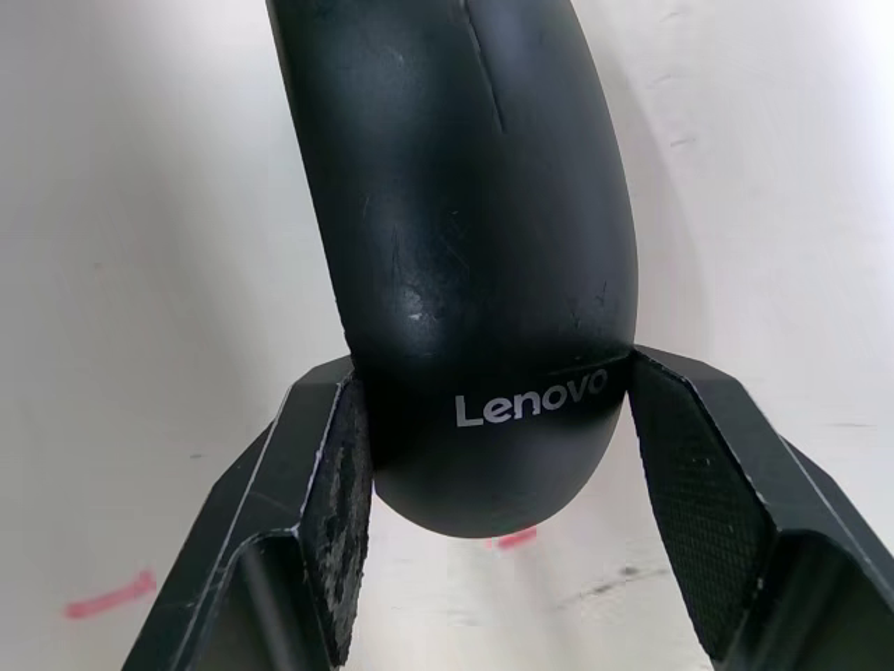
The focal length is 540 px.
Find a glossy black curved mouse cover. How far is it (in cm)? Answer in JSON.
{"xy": [451, 118], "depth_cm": 7.9}
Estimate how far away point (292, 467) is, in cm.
6.1
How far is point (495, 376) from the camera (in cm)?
8.0
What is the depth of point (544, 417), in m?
0.08
